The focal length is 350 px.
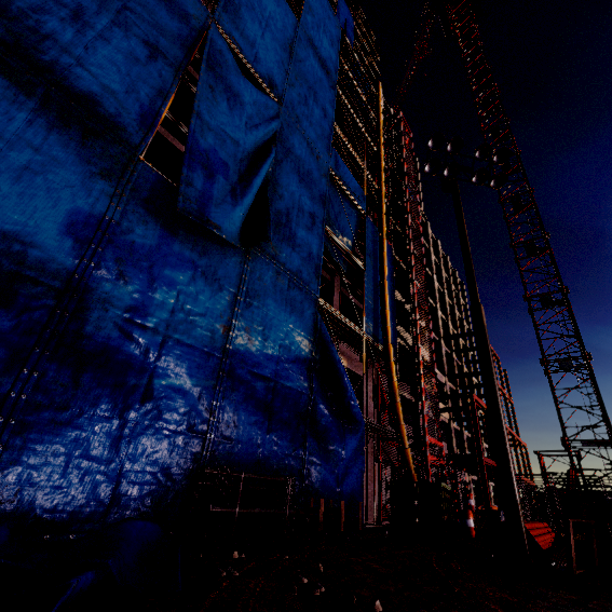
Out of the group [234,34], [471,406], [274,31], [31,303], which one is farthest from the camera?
[471,406]

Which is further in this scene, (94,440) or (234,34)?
(234,34)

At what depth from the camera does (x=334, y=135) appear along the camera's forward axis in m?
20.7

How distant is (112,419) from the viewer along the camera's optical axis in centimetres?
711

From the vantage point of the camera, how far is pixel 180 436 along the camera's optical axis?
26.8 ft

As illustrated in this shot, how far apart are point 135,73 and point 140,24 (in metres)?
1.88

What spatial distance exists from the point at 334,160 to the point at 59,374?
16.4 m

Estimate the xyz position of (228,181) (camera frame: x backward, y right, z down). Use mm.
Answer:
(-10849, -2432, -3924)

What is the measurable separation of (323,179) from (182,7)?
8.41m

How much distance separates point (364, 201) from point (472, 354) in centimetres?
3578

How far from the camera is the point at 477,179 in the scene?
11.1 meters

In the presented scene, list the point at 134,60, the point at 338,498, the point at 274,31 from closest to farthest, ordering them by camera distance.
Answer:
the point at 134,60
the point at 338,498
the point at 274,31

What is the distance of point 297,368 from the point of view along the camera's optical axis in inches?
478

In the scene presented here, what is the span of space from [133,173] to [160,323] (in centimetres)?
378

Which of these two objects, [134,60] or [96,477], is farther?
[134,60]

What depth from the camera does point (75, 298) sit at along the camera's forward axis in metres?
7.00

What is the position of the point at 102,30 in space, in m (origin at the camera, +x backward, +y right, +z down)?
(-8.71, -5.16, -6.98)

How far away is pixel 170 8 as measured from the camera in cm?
1086

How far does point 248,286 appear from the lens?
1105 cm

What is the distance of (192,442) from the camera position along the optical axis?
8.38 metres

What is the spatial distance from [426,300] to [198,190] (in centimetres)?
1818

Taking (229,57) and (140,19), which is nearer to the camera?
(140,19)

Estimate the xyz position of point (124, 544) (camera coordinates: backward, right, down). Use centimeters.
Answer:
(-440, -218, 287)
